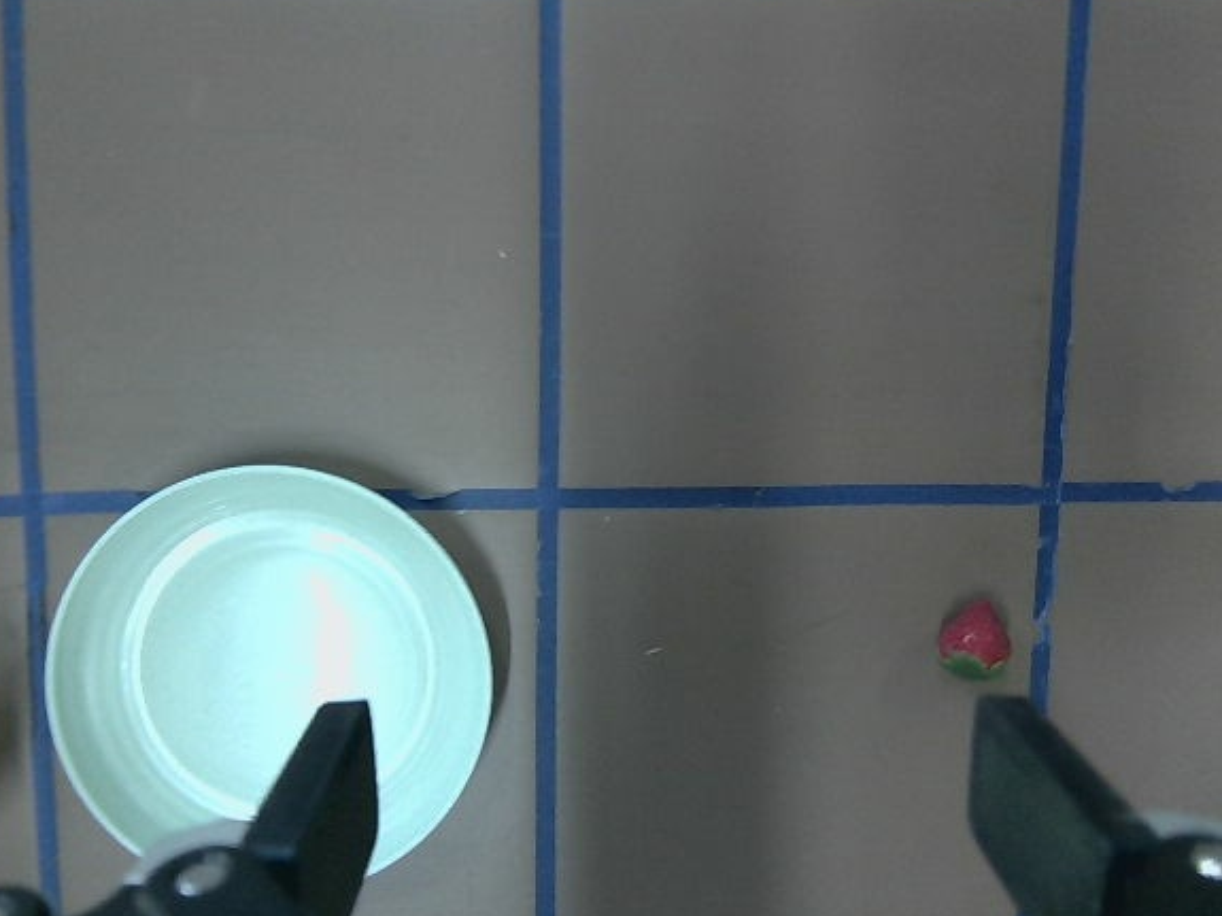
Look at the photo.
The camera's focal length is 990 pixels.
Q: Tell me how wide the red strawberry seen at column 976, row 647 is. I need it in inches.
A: The red strawberry seen at column 976, row 647: about 1.3 in.
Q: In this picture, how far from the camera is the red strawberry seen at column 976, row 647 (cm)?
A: Estimated at 46.0 cm.
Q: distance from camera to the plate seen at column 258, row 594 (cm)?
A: Somewhere near 46.2 cm.
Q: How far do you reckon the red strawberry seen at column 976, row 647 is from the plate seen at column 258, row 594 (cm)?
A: It comes to 33.5 cm.
